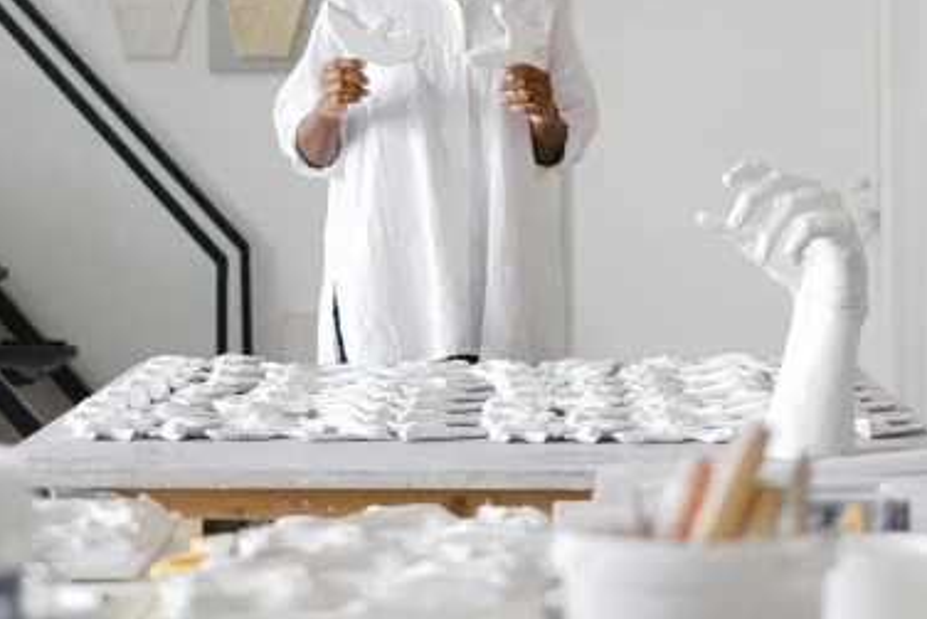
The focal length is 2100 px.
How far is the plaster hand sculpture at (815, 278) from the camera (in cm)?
232.8
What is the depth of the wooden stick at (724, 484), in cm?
124.8
